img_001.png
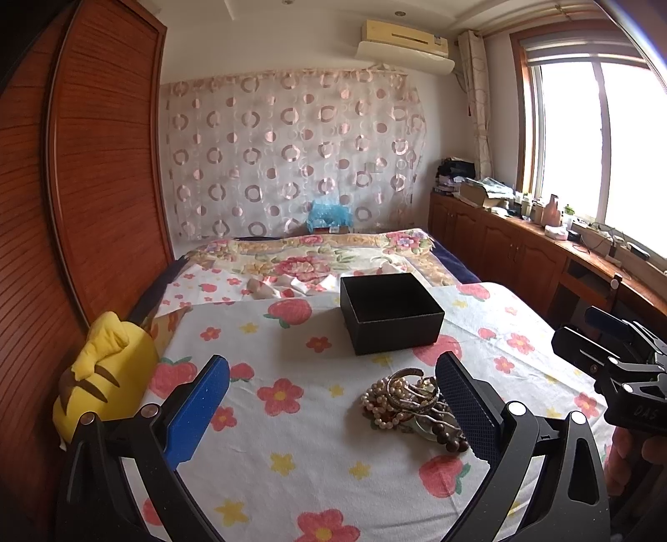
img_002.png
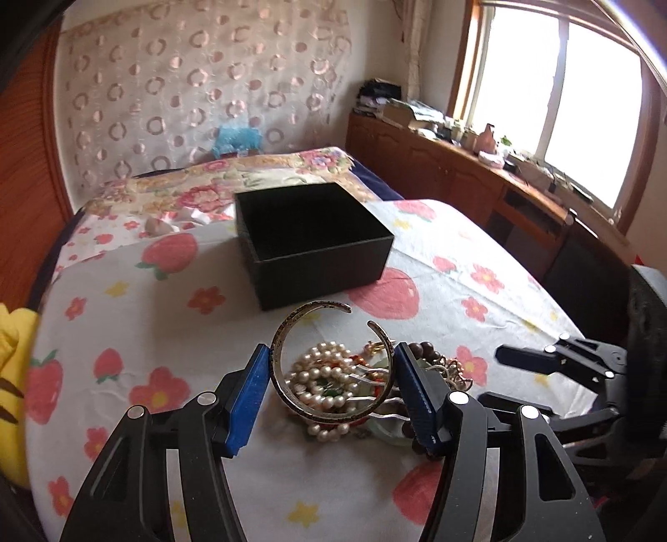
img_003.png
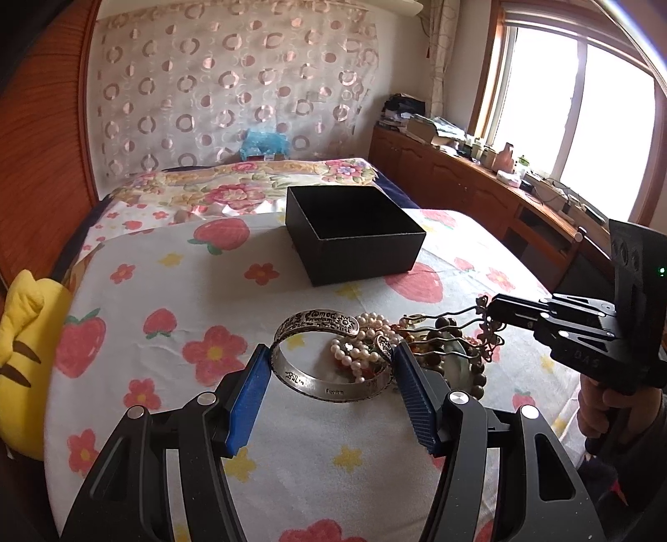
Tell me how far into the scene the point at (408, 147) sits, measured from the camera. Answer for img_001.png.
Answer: 1.941 m
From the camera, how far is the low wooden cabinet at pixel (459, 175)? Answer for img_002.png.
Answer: 1.231 m
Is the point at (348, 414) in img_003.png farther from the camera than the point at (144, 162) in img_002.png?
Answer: Nope
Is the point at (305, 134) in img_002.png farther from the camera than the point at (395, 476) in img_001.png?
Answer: Yep
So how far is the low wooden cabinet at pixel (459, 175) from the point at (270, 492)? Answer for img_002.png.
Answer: 1.533 m
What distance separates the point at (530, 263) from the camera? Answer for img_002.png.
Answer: 1.280 m
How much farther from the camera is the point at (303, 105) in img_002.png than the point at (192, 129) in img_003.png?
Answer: 0.223 m
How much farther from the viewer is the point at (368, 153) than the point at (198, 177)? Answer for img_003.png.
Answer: 1.068 m
